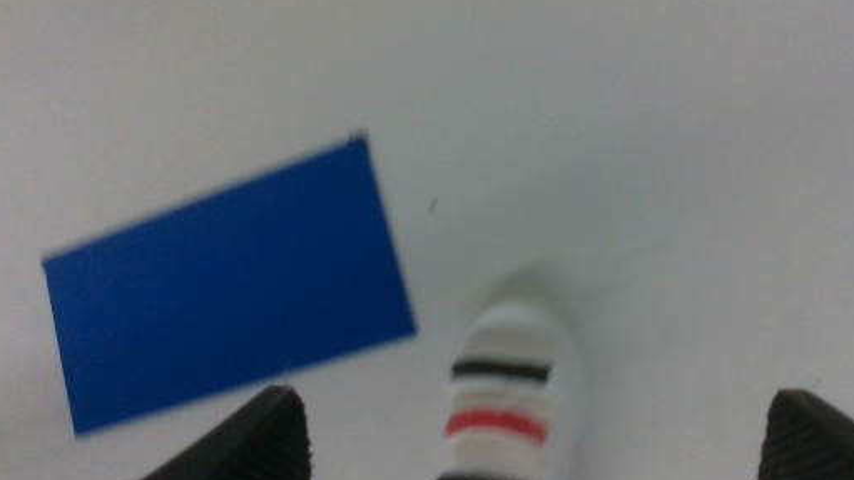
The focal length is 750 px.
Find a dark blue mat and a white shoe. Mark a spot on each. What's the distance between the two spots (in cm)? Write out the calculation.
Dark blue mat: pixel (224, 281), depth ≈ 37.4 cm
White shoe: pixel (508, 417), depth ≈ 27.5 cm
Offset in the image plane ≈ 14.5 cm
Depth offset = 37.4 − 27.5 = 9.9 cm
Distance = √(offset in the image plane² + depth offset²) = √(14.5² + 9.9²) = 17.6 cm
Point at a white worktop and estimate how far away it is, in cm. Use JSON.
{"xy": [759, 139], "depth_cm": 29.4}
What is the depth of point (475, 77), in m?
0.339
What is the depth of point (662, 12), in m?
0.311
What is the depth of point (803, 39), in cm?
29.2
